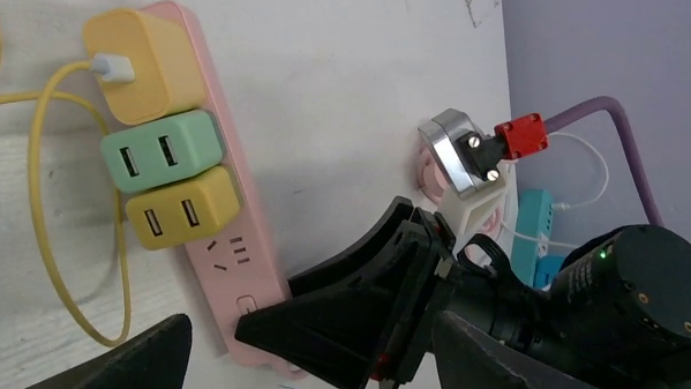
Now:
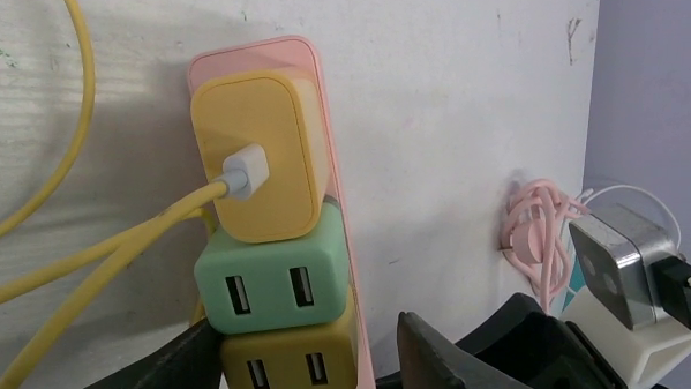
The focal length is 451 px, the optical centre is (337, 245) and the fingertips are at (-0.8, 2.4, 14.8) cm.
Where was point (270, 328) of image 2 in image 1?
[155, 185]
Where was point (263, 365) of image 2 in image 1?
[155, 213]
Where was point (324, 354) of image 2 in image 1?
[192, 200]
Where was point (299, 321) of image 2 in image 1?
[172, 178]
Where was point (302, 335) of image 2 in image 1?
[176, 188]
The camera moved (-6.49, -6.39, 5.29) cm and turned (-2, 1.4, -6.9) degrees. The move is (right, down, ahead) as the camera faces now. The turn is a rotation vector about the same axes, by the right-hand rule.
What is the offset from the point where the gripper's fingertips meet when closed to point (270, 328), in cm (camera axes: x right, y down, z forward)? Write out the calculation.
In image 1: (155, 185)
Lens distortion: small
Corrected for the turn = (155, 185) rotated by (2, -1.4, 6.9) degrees = (151, 146)
Shift in y = 146 - 328 = -182 px
Pixels from centre = 146 - 245 = -99 px
Depth = (focal length × move down - pixels from centre × move ahead) / shift = (451 × (-6.39) - (-99) × 5.29) / (-182) = (-2881.89 - (-523.71)) / (-182) = -2358.18 / (-182) = 13.0 cm
Right of the camera = (x - centre x) × depth / focal length = (270 - 337) × 13.0 / 451 = -1.9 cm
Down from the camera = (y - centre y) × depth / focal length = (328 - 245) × 13.0 / 451 = 2.4 cm
Offset = (right, down, depth) - fingertips = (-1.9, 2.4, 13.0) - (-0.8, 2.4, 14.8) = (-1.1, 0.0, -1.8) cm
Between the fingers? maybe
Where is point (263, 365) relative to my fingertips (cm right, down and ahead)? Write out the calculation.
In image 1: (155, 213)
Lens distortion: small
Corrected for the turn = (155, 213) rotated by (2, -1.4, 6.9) degrees = (148, 174)
Shift in y = 174 - 365 = -191 px
Pixels from centre = 174 - 245 = -71 px
Depth = (focal length × move down - pixels from centre × move ahead) / shift = (451 × (-6.39) - (-71) × 5.29) / (-191) = (-2881.89 - (-375.59)) / (-191) = -2506.3 / (-191) = 13.1 cm
Right of the camera = (x - centre x) × depth / focal length = (263 - 337) × 13.1 / 451 = -2.1 cm
Down from the camera = (y - centre y) × depth / focal length = (365 - 245) × 13.1 / 451 = 3.5 cm
Offset = (right, down, depth) - fingertips = (-2.1, 3.5, 13.1) - (-0.8, 2.4, 14.8) = (-1.3, 1.1, -1.7) cm
Between the fingers? yes
